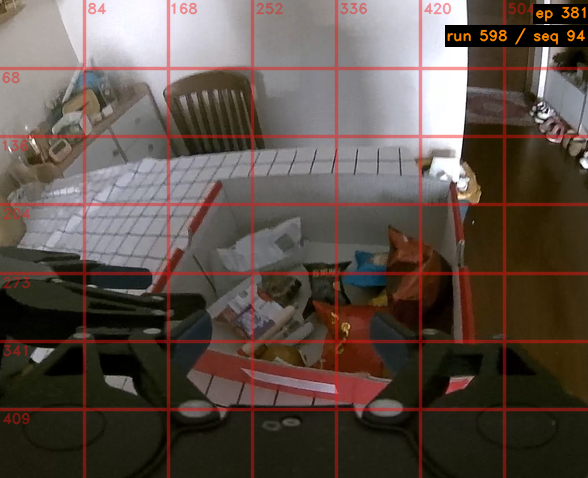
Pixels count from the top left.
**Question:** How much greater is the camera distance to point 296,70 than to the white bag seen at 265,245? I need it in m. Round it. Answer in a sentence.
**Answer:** Along the optical axis, point 296,70 is offset behind the white bag seen at 265,245 by 0.69m.

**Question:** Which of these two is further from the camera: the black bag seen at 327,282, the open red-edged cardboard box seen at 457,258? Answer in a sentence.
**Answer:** In this photo, of the black bag seen at 327,282 and the open red-edged cardboard box seen at 457,258, the more distant one is the black bag.

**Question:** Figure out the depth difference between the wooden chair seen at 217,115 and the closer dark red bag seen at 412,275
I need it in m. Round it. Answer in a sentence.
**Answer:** Measured from the camera, the wooden chair seen at 217,115 sits behind the dark red bag seen at 412,275 by 1.00m.

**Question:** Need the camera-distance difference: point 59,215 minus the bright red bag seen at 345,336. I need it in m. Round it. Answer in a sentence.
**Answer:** Relative to the camera, point 59,215 is deeper than the bright red bag seen at 345,336 by 0.40m.

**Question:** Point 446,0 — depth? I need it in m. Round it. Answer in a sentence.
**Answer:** Relative to the camera, point 446,0 sits at a depth of 0.76m.

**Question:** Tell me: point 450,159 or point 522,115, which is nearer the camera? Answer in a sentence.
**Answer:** Between point 522,115 and point 450,159, the nearer to the camera turns out to be point 450,159.

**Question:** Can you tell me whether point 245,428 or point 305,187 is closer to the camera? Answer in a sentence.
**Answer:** Comparing how far point 245,428 and point 305,187 are from the camera, the nearer is point 245,428.

